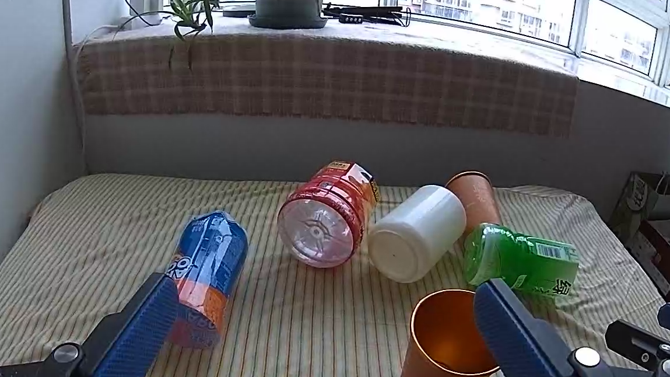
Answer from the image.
> A gripper starting at the camera moves straight at a fixed speed. Which of the silver screw near <63, 354> or the white cup near <420, 230> takes more time to reach?
the white cup
> If the camera photo were rotated 360 degrees, which side of the orange metal cup near <449, 344> would the silver screw near <63, 354> appear on: right or left?
left
> If you crop this photo from the bottom edge upward, is the orange metal cup near <449, 344> the last of the two to be cut away, compared with the green bottle near <533, 265>?
no
> Suppose someone at the camera is told the silver screw near <63, 354> is leftward of the orange metal cup near <449, 344>. Were they told the truth?
yes
> If the two were slid sideways, each keeping its distance from the camera, until they overlapped in the picture, which of the orange metal cup near <449, 344> or the silver screw near <63, 354> would be on top?
the silver screw
> Cutting a strip off one side of this photo to lose the white cup near <420, 230> but keep the green bottle near <533, 265>, which side should I cut, right or left?
left
